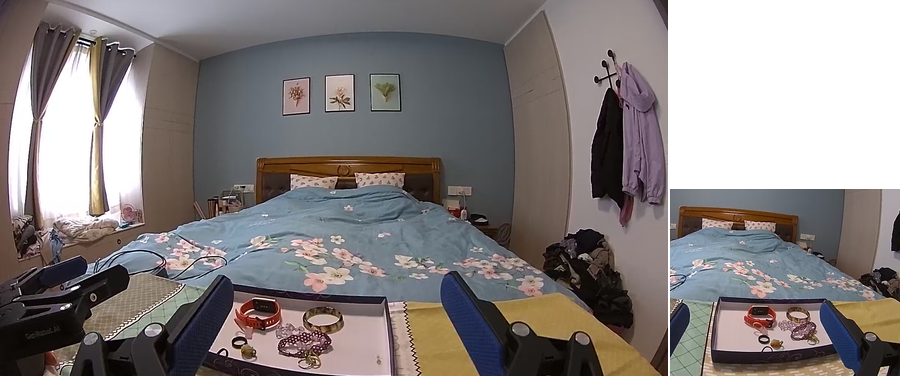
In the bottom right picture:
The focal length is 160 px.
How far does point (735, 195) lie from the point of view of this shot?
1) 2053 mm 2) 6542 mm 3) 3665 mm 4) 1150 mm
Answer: 1) 2053 mm
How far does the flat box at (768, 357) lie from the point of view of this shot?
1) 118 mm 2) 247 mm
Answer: 2) 247 mm
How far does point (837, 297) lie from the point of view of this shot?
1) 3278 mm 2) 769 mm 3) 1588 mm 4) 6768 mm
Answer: 2) 769 mm
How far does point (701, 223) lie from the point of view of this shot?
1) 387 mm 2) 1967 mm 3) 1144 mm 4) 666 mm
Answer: 2) 1967 mm
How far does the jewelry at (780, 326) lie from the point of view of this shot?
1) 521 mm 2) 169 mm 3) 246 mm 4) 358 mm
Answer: 4) 358 mm
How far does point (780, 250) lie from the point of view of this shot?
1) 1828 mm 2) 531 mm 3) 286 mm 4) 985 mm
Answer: 1) 1828 mm
